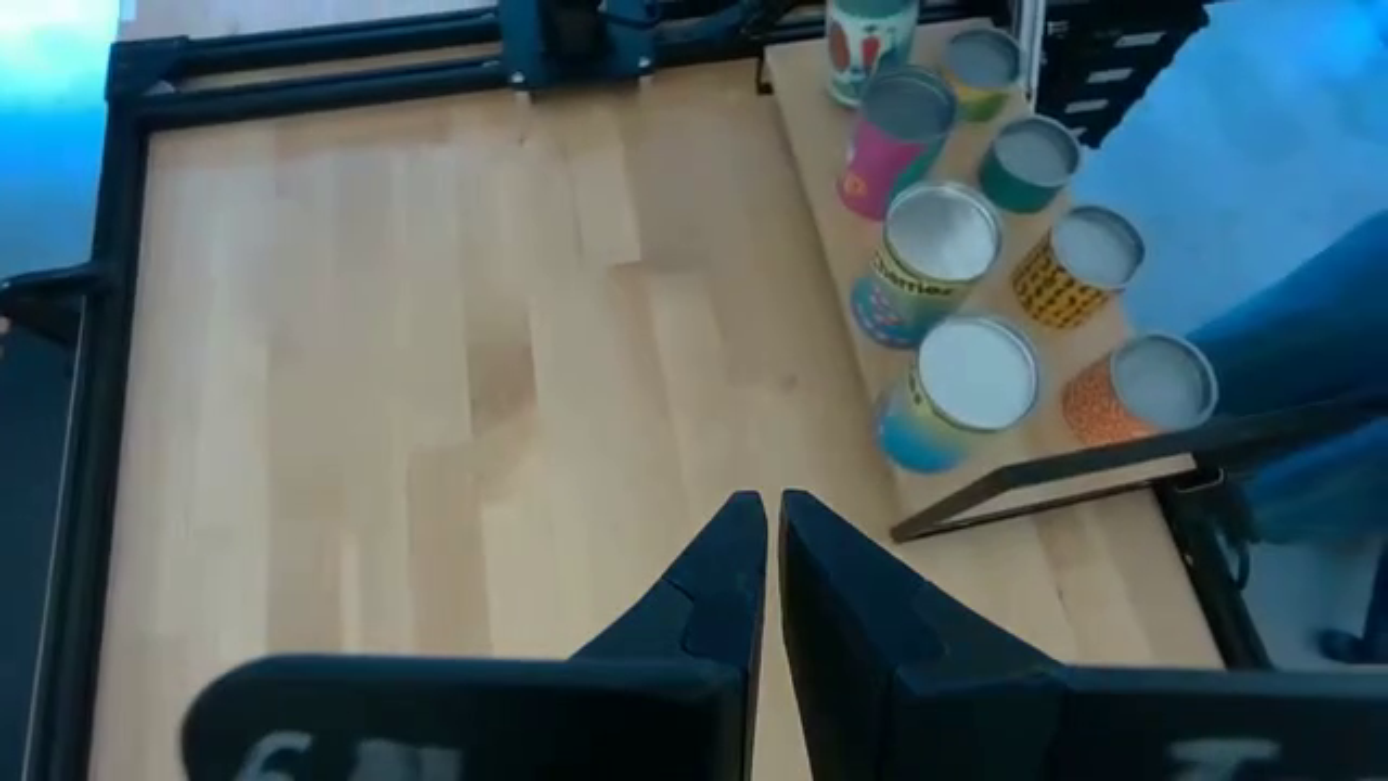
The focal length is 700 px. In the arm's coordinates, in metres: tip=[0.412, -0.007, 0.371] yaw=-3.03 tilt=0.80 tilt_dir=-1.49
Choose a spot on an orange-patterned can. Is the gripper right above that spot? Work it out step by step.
Orange-patterned can: pixel (1144, 393)
Where the gripper would land: (698, 681)
Error right in the image: about 0.263 m
Error up in the image: about 0.152 m
Image right, in the arm's axes = (cos(yaw), sin(yaw)) = (cos(-3.03), sin(-3.03)) = (-0.994, -0.111)
Image up, in the arm's axes = (-sin(yaw), cos(yaw)) = (0.111, -0.994)
Move = error right * image right + error up * image up = 0.263 * (-0.994, -0.111) + 0.152 * (0.111, -0.994) = (-0.245, -0.180) m
Goal = tip + move = (0.412, -0.007) + (-0.245, -0.180) = (0.167, -0.187) m
Length of the move = sqrt((-0.245)^2 + (-0.180)^2) = 0.304 m
Lined up (within 0.02 m)? 0.304 >= 0.02, so no
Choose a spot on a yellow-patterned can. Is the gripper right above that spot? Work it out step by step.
Yellow-patterned can: pixel (1076, 270)
Where the gripper would land: (698, 681)
Error right in the image: about 0.238 m
Error up in the image: about 0.236 m
Image right, in the arm's axes = (cos(yaw), sin(yaw)) = (cos(-3.03), sin(-3.03)) = (-0.994, -0.111)
Image up, in the arm's axes = (-sin(yaw), cos(yaw)) = (0.111, -0.994)
Move = error right * image right + error up * image up = 0.238 * (-0.994, -0.111) + 0.236 * (0.111, -0.994) = (-0.210, -0.261) m
Goal = tip + move = (0.412, -0.007) + (-0.210, -0.261) = (0.202, -0.268) m
Length of the move = sqrt((-0.210)^2 + (-0.261)^2) = 0.335 m
Lined up (within 0.02 m)? 0.335 >= 0.02, so no
